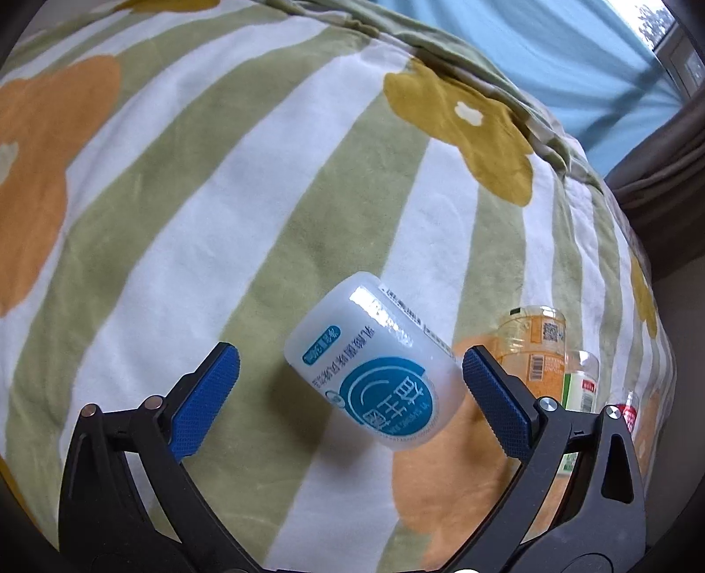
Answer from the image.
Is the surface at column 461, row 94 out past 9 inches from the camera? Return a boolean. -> True
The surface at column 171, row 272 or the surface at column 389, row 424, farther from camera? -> surface at column 171, row 272
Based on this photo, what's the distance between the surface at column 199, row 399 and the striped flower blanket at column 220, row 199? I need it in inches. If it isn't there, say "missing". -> 5.3
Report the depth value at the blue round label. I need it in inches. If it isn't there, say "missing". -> 3.9
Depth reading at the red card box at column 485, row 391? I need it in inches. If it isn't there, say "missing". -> missing
